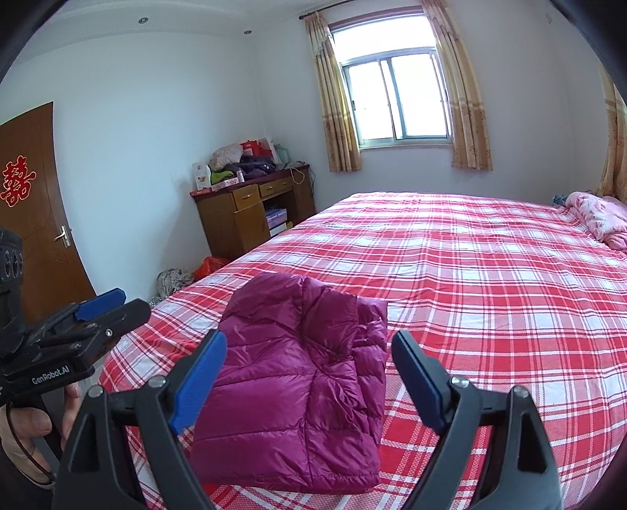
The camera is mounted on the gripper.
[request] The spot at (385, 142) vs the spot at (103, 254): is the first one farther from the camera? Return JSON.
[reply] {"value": true}
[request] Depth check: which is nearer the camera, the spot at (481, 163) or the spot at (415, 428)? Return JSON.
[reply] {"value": "spot at (415, 428)"}
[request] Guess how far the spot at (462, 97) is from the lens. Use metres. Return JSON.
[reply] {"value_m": 1.25}
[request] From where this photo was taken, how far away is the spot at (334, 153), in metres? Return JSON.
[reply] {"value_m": 2.17}
